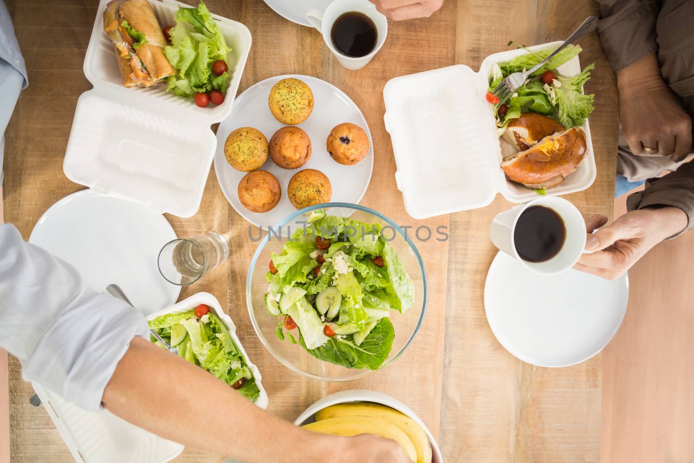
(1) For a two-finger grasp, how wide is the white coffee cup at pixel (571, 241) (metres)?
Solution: 0.097 metres
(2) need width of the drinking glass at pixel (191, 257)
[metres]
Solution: 0.060 metres
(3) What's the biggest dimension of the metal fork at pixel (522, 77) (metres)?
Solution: 0.174 metres
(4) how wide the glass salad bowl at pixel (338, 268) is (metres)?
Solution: 0.232 metres
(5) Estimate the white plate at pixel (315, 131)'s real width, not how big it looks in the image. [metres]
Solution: 0.223 metres
